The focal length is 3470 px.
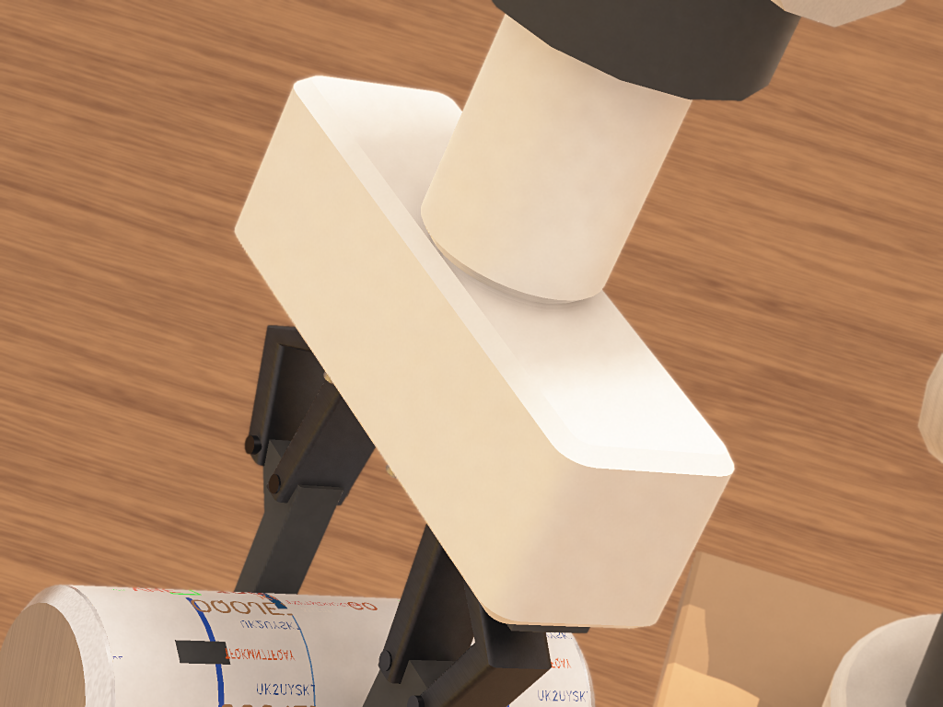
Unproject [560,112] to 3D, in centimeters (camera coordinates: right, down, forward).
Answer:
(1.8, -4.8, 69.9)

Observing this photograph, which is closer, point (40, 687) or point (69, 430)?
point (40, 687)

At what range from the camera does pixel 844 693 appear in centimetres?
111.1

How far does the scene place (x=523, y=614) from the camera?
69.5cm

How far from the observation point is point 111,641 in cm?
74.3

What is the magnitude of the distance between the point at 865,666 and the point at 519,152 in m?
0.456

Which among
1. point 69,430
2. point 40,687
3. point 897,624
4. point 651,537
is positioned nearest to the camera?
point 651,537

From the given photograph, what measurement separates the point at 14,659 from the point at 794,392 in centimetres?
156.5

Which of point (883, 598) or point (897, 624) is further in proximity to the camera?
point (883, 598)

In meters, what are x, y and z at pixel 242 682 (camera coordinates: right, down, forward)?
(-0.050, 0.072, 0.756)

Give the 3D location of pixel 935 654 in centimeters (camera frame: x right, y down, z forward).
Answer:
(14.6, 9.5, 109.0)

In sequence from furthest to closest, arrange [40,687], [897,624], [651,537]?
[897,624] > [40,687] > [651,537]

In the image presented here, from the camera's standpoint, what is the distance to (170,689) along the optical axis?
746 millimetres

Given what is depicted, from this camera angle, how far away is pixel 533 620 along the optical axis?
0.698m

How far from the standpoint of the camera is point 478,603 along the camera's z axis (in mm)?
723

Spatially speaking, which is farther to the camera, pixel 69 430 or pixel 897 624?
pixel 69 430

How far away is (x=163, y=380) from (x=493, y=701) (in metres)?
1.453

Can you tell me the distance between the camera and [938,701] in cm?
108.6

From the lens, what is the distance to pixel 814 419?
2282 mm

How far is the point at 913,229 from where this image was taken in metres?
2.480

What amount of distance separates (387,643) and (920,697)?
38.8 cm

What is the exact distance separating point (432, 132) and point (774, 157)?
1756 mm

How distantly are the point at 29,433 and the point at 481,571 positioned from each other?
1434 millimetres
